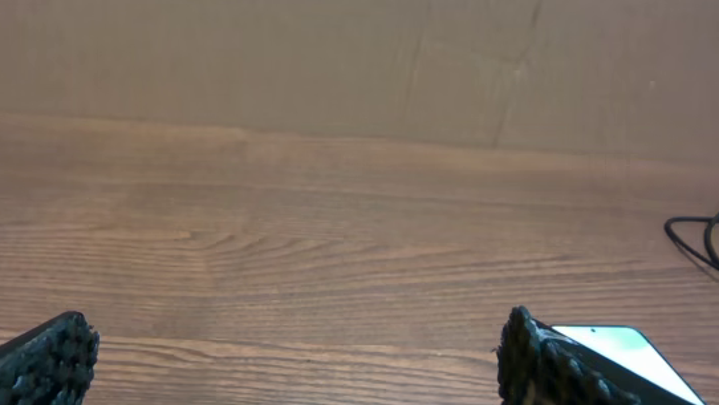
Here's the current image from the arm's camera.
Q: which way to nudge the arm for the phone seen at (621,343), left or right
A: Right.
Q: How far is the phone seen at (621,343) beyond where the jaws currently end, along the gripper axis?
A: Roughly 15.9 cm.
